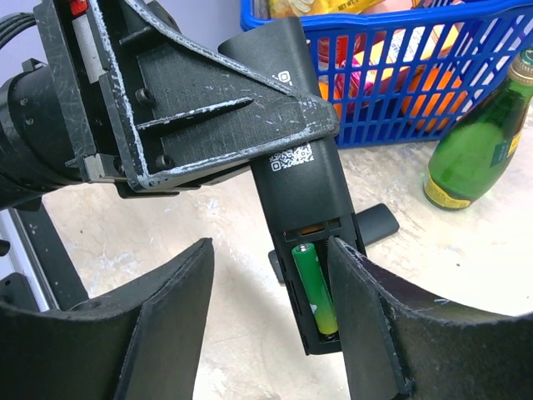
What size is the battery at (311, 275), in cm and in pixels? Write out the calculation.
Actual span ~ 4.2 cm
Edges: (301, 244), (331, 334)
Span in pixels = sqrt((331 - 301)**2 + (334 - 244)**2) = 95 px
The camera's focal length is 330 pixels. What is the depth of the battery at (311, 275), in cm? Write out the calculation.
Distance = focal length * actual span / span in pixels = 330 * 4.2 / 95 = 14.6 cm
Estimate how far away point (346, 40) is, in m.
0.288
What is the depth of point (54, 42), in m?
0.128
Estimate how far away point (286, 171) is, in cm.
14.1
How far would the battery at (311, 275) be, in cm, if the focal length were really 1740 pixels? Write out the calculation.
Distance = focal length * actual span / span in pixels = 1740 * 4.2 / 95 = 76.9 cm
